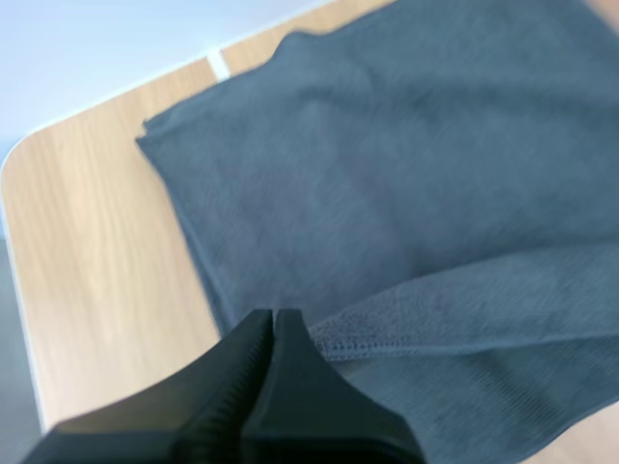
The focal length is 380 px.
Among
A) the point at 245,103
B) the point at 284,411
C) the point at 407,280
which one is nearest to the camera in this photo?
the point at 284,411

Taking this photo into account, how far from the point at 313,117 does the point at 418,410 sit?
0.233 meters

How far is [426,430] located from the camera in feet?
0.804

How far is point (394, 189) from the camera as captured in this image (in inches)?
11.40

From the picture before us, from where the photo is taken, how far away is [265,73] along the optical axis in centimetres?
32.7

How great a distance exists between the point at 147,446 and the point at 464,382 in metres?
0.254

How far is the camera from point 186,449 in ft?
0.152

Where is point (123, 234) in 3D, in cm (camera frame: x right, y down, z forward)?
(-15.3, 0.3, 29.8)

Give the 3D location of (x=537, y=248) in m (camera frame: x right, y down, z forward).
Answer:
(0.159, 0.013, 0.270)

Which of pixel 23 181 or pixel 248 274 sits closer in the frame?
pixel 248 274

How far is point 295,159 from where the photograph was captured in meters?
0.302

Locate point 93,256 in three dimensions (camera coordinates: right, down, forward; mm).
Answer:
(-176, 20, 294)

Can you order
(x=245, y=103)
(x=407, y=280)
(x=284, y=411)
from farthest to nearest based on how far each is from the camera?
1. (x=245, y=103)
2. (x=407, y=280)
3. (x=284, y=411)

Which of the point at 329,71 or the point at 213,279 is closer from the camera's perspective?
the point at 213,279

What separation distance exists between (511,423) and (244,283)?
0.665 ft

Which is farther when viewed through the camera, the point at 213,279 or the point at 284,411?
the point at 213,279

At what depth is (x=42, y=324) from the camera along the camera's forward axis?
28.2 centimetres

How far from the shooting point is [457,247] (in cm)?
27.4

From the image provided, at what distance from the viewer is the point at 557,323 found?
245 millimetres

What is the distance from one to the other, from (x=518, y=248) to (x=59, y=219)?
0.359 m

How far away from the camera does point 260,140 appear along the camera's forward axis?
308 mm

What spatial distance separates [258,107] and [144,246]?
0.146 m

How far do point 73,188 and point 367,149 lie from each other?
24.5 centimetres
